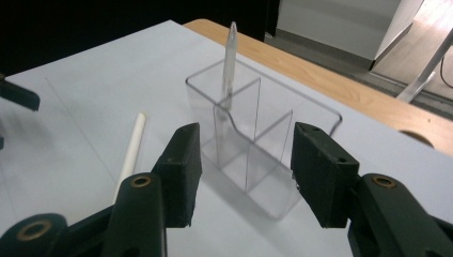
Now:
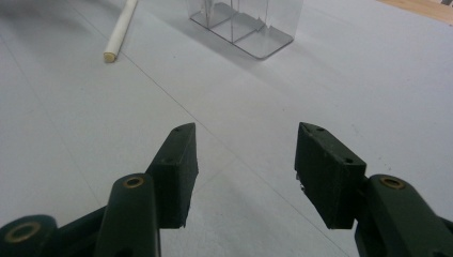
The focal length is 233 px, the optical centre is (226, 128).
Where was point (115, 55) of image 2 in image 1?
hidden
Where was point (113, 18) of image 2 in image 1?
[121, 147]
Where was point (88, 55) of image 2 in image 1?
[93, 204]
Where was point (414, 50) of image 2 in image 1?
[436, 205]
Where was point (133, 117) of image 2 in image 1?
out of view
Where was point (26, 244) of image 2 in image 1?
on the gripper
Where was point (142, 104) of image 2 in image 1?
out of view
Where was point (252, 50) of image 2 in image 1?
[267, 204]
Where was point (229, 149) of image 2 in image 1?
out of view
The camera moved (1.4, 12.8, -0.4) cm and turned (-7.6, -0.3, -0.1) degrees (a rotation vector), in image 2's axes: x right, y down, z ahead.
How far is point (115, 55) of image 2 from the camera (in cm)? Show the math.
Match in image 1: hidden, so can't triangulate
Depth by eye ~ 24.2 cm
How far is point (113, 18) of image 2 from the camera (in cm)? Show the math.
Match in image 1: (121, 147)
Lens distortion: small
With the camera's turn undone = (121, 147) rotated by (7.6, 0.3, 0.1) degrees = (123, 116)
Shift in y = 116 - 18 = 98 px
Pixels from centre = 116 - 128 = -12 px
Depth = (focal length * move down - pixels from centre * move ahead) / shift = (233 * 12.8 - (-12) * (-0.4)) / 98 = (2982.4 - 4.8) / 98 = 2977.6 / 98 = 30.4 cm
